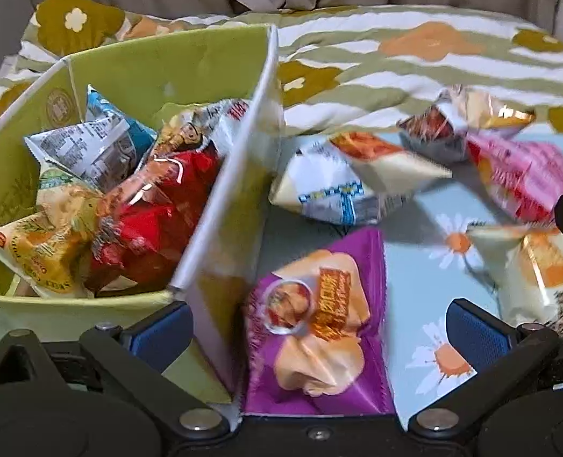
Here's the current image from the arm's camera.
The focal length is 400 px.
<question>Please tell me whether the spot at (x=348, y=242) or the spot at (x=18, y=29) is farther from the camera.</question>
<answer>The spot at (x=18, y=29).</answer>
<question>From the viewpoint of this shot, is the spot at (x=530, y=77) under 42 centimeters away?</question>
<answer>No.</answer>
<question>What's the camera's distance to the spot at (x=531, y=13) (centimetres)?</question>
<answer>Roughly 114.0 centimeters.</answer>
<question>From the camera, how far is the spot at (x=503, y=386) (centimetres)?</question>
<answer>Roughly 6.6 centimeters.</answer>
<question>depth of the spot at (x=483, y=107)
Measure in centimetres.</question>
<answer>Roughly 30.6 centimeters.</answer>
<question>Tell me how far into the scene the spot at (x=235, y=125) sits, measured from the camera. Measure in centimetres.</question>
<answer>Roughly 32.0 centimeters.</answer>
